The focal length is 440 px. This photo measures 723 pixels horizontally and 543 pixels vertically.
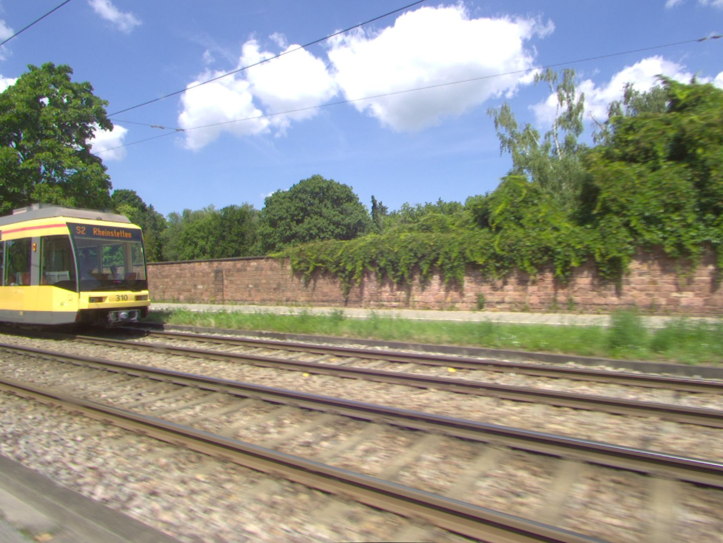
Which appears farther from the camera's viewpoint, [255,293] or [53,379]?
[255,293]

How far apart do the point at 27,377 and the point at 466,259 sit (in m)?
11.5

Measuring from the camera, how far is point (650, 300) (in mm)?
11875

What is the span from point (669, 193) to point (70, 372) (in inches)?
557

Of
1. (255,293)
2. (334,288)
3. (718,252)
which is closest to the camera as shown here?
(718,252)

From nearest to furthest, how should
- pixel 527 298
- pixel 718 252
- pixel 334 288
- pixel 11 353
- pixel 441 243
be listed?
pixel 11 353
pixel 718 252
pixel 527 298
pixel 441 243
pixel 334 288

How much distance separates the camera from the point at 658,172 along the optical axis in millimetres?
12001

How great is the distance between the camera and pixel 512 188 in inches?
568

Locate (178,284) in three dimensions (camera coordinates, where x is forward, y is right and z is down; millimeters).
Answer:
(23594, -9513, 660)

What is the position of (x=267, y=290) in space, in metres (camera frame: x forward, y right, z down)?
(19.75, -4.13, 0.80)

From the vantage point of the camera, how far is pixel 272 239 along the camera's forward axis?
6954cm

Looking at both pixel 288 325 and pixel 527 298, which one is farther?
pixel 527 298

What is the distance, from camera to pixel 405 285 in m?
15.8

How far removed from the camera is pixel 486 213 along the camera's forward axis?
1466cm

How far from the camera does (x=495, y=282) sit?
1418 centimetres

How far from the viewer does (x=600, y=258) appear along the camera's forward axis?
12323 mm

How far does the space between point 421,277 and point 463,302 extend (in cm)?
171

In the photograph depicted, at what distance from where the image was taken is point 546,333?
26.3ft

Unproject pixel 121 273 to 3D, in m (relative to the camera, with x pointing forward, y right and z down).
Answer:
(14.23, -7.48, 0.07)

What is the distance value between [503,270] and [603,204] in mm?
3377

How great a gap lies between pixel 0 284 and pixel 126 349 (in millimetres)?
6480

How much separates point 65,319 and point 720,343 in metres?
14.1
